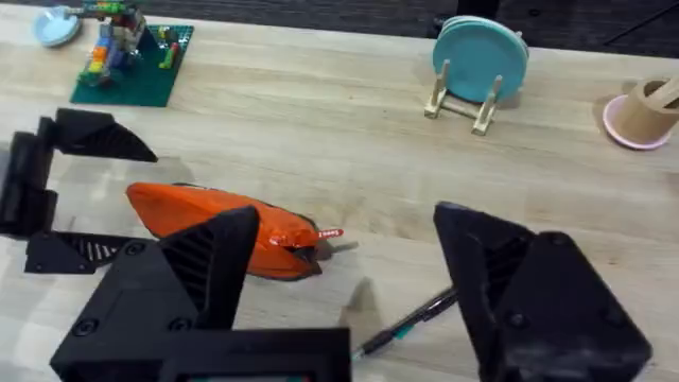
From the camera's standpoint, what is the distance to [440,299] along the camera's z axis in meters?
0.43

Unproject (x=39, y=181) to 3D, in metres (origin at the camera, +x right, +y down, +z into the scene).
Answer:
(-0.302, -0.003, 0.385)

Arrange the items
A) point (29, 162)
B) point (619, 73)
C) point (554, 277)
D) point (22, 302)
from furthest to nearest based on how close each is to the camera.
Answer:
point (619, 73)
point (22, 302)
point (29, 162)
point (554, 277)

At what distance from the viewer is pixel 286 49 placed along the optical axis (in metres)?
0.61

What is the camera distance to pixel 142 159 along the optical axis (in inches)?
17.72

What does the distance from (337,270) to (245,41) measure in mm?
398

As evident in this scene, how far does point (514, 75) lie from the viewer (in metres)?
0.46

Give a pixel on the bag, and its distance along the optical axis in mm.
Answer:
(187, 206), 405 mm

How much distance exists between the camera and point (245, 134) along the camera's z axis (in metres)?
0.55

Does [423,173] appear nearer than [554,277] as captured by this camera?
No

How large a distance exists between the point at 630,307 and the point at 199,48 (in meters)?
0.68

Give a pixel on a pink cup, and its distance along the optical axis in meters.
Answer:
(614, 126), 0.487 meters

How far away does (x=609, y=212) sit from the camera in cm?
45.7

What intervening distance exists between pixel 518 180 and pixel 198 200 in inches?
14.86

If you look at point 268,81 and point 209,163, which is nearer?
point 209,163

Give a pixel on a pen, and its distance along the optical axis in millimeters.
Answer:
(413,317), 425 millimeters

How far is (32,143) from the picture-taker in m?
0.38

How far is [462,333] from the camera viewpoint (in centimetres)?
42.0

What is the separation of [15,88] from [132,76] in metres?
0.20

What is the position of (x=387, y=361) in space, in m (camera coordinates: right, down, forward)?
(0.047, 0.190, 0.418)
